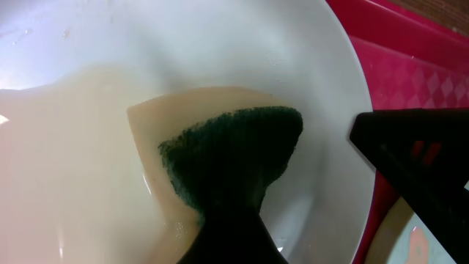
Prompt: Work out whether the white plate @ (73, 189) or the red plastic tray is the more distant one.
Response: red plastic tray

